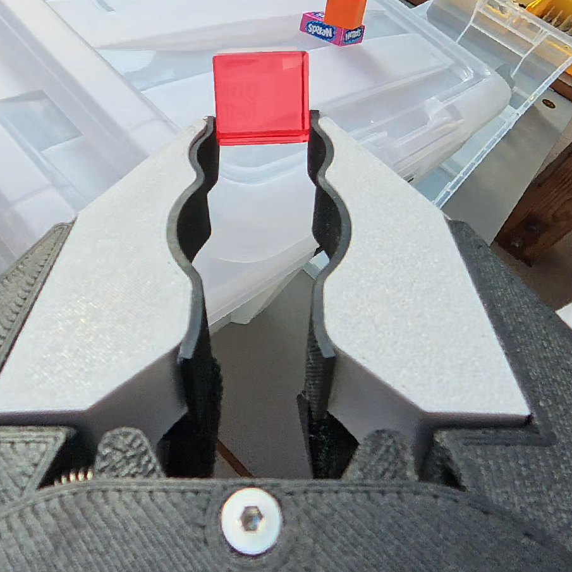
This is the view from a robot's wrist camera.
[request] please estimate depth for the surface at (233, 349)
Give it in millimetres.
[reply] Depth: 684 millimetres.
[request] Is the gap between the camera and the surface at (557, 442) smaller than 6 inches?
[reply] yep
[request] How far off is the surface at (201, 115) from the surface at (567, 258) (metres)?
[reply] Estimated: 2.122 metres.
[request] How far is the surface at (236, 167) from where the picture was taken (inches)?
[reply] Approximately 9.9 inches.
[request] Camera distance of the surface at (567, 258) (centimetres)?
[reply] Looks like 205.2 centimetres.
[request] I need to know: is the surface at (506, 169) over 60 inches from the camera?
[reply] nope
